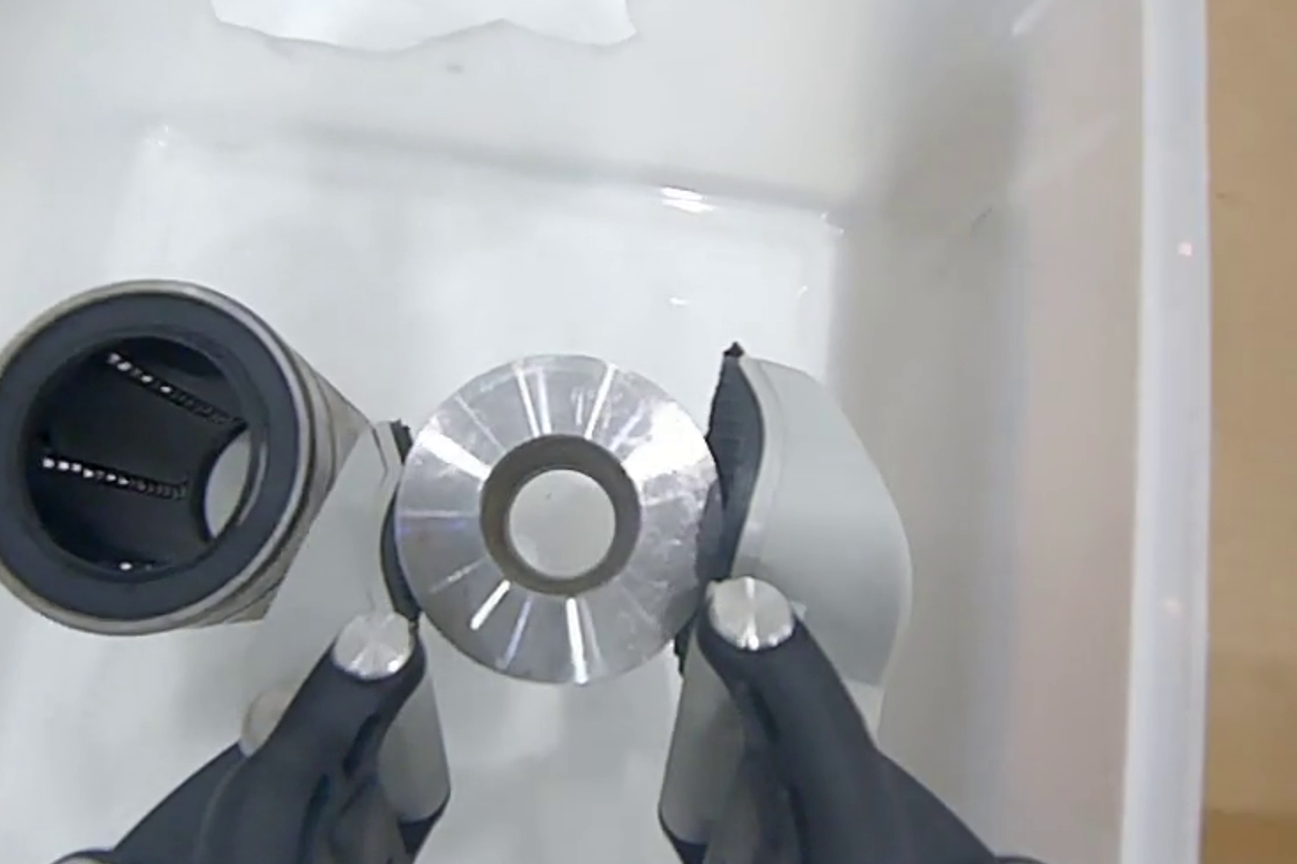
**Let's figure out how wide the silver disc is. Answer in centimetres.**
3.9cm

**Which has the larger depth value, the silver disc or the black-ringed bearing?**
The black-ringed bearing

